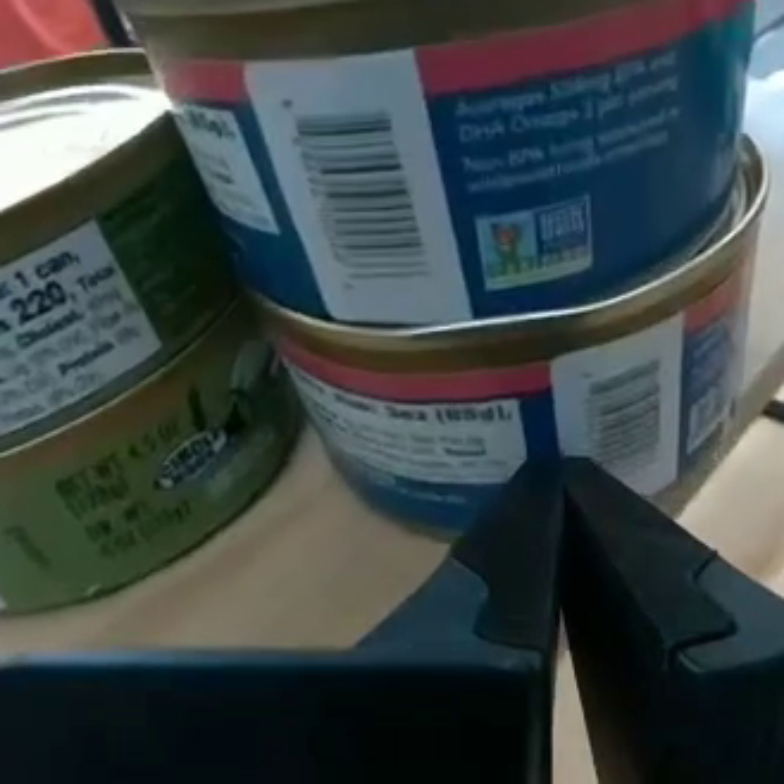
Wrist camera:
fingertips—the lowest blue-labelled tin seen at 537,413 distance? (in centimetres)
1.3

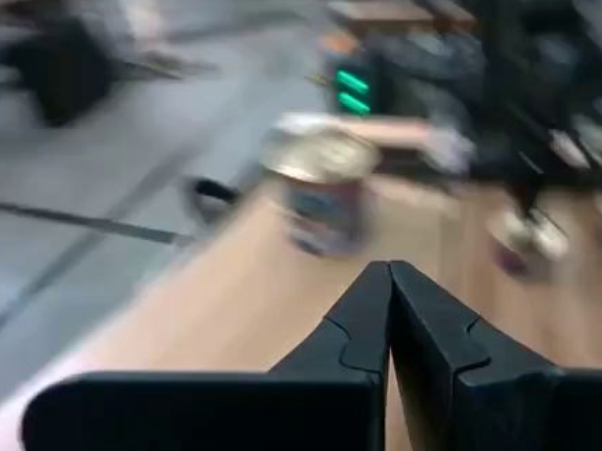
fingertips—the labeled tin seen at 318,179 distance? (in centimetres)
39.8

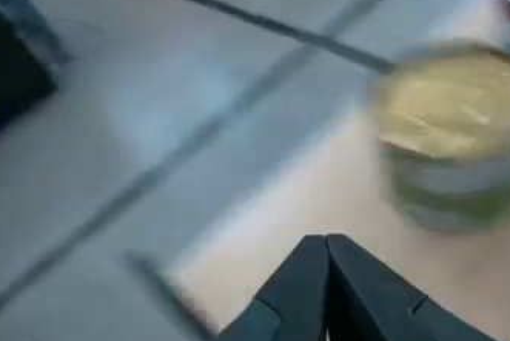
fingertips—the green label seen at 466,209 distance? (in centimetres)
29.8

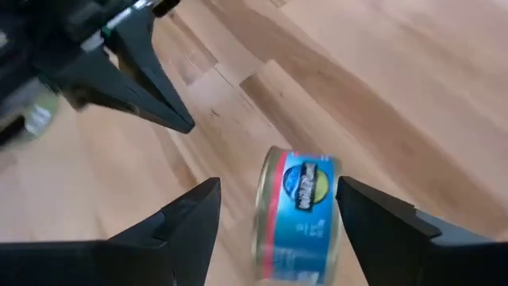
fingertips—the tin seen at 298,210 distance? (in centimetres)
2.8

